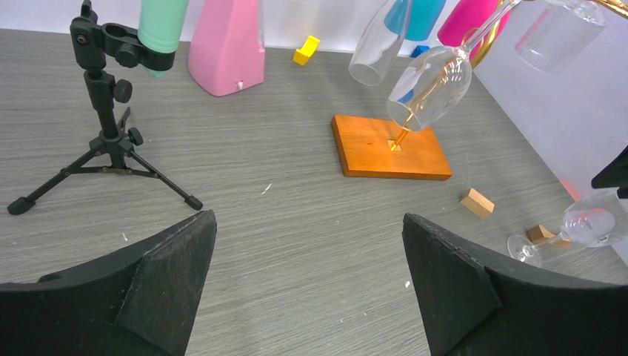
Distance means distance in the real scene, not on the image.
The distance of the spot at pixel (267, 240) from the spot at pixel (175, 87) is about 0.297 meters.
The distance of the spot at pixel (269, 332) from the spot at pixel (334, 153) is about 0.296 meters.
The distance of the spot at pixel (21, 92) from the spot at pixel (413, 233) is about 0.541 meters.
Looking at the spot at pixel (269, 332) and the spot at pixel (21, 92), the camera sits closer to the spot at pixel (269, 332).
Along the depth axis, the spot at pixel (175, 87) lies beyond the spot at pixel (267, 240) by 0.095 meters.
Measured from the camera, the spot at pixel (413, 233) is 0.132 meters away.
